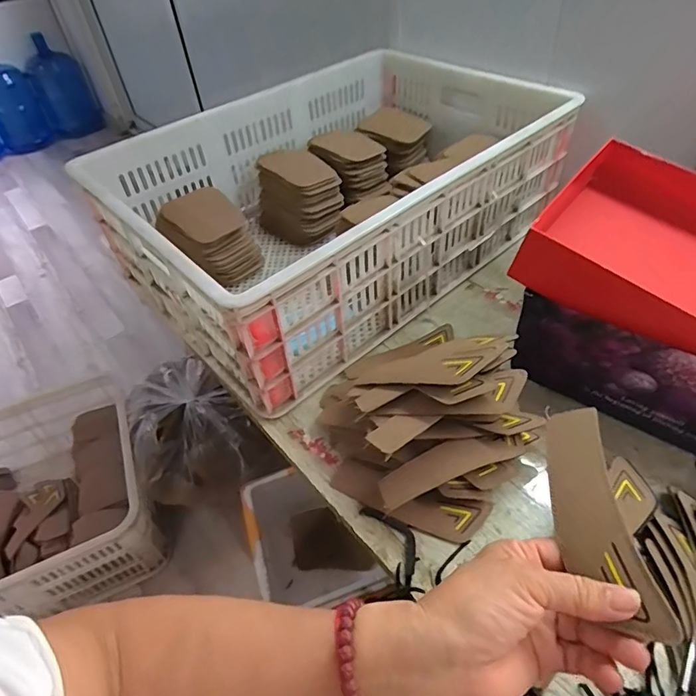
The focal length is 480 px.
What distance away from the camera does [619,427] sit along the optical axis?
0.52m

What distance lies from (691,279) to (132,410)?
3.389 feet

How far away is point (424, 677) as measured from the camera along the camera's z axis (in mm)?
249

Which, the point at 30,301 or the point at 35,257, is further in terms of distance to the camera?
the point at 35,257

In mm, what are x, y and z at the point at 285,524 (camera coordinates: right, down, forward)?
(-131, 373, 1017)

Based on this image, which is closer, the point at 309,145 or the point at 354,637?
the point at 354,637

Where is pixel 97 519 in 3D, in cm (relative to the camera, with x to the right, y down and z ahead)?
(-51.4, 35.0, 98.8)

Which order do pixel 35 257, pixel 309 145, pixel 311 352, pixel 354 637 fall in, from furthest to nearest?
pixel 35 257, pixel 309 145, pixel 311 352, pixel 354 637

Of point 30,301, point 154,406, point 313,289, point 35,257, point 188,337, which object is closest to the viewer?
point 313,289

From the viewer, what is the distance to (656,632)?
247 mm

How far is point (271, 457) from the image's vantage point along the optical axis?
0.95m

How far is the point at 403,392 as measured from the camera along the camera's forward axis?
0.47m

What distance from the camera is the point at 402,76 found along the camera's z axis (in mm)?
923

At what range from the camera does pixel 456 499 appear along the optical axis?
1.532 feet

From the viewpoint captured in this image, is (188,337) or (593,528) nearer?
(593,528)

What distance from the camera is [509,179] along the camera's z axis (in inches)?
26.45

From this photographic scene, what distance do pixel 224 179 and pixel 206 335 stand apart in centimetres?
39.4

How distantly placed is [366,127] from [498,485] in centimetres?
71.0

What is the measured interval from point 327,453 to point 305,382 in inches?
3.99

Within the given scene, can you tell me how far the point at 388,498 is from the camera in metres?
0.45

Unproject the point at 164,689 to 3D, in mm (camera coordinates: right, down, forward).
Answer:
(-101, 188, 266)

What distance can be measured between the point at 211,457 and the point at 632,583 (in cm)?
79.8

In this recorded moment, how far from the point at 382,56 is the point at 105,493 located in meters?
1.05
